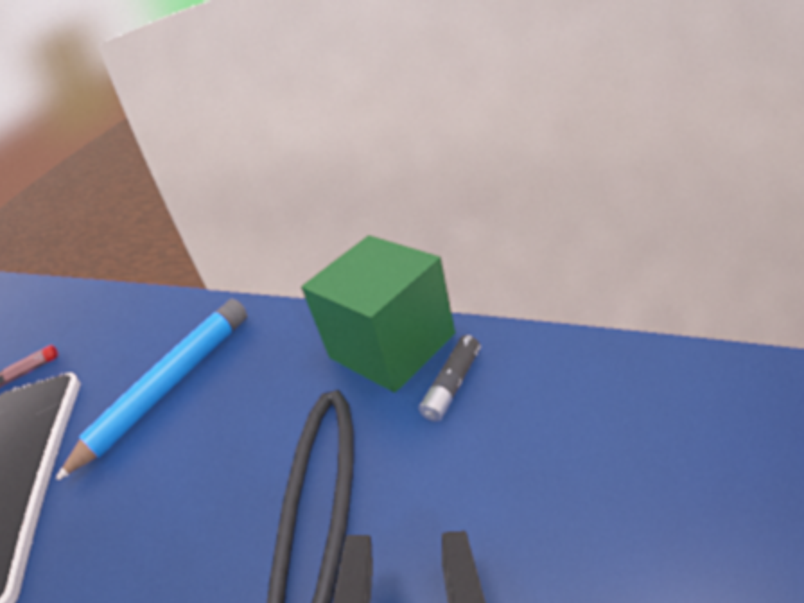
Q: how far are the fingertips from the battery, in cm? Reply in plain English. It's 8.4 cm.
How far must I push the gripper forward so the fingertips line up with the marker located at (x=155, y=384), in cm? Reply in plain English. Approximately 10.5 cm.
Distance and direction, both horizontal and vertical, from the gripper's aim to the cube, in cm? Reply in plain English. About 1.0 cm to the left and 7.4 cm up.
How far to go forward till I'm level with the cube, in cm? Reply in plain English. Approx. 6.1 cm.
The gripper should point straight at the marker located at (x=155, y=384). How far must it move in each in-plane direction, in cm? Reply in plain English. 13.0 cm to the left and 3.2 cm up in the end effector's frame.
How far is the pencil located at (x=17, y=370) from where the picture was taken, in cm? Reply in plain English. Looks like 32.3 cm.
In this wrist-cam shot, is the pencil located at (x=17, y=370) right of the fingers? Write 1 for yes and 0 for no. 0
